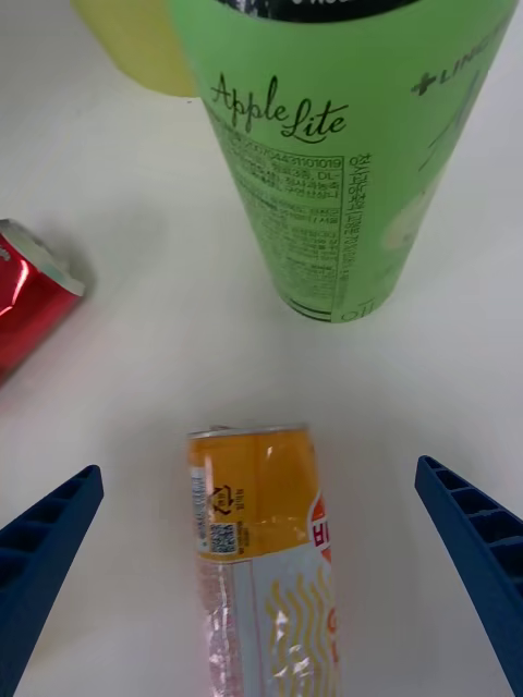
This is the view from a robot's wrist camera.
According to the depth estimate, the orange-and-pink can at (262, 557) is 152 mm from the camera.
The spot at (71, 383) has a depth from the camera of 231 mm.
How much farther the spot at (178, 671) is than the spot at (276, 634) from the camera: 48 mm.
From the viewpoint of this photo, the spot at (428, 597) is 185 mm away.
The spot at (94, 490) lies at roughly 134 mm from the camera.
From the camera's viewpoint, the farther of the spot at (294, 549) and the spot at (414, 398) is the spot at (414, 398).
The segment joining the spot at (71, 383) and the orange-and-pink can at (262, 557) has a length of 141 mm.
